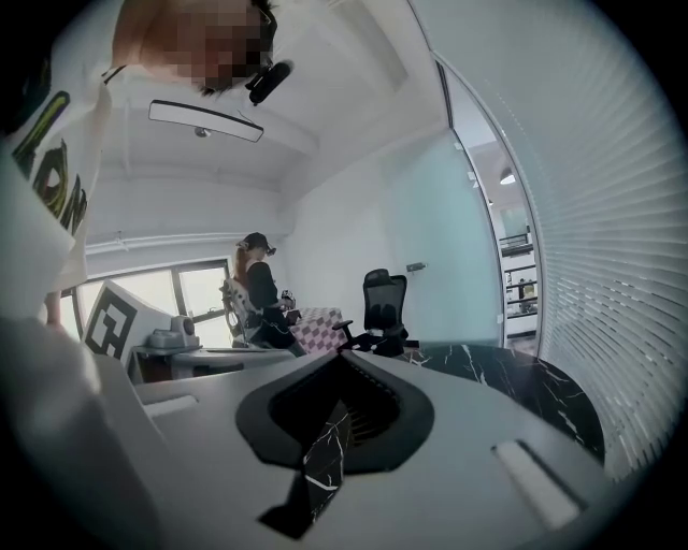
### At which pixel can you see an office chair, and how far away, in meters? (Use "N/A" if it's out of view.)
x=381, y=310, 1.56 m

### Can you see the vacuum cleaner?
No.

